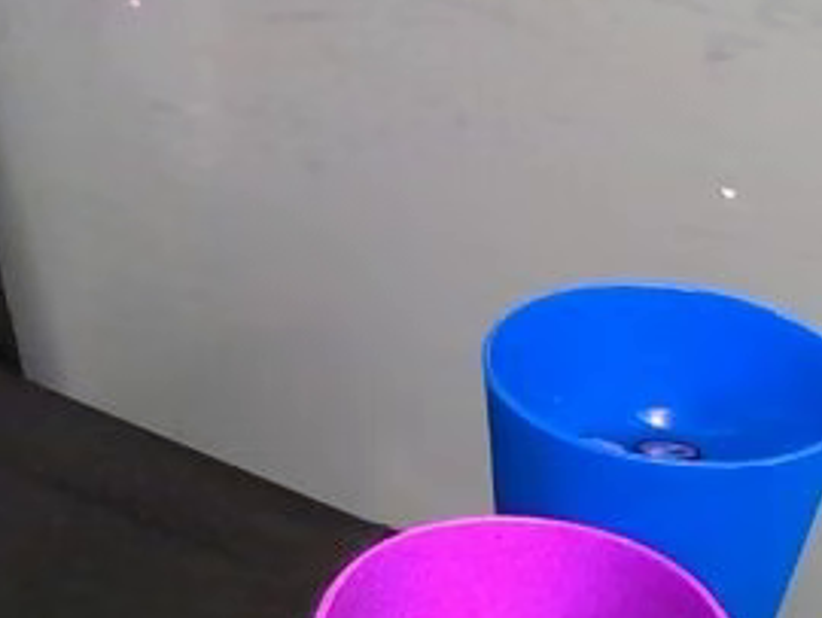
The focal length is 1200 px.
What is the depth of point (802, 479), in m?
0.18
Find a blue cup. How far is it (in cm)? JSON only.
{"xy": [680, 418], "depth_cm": 23.7}
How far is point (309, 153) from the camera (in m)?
0.74
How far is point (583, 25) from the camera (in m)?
0.60
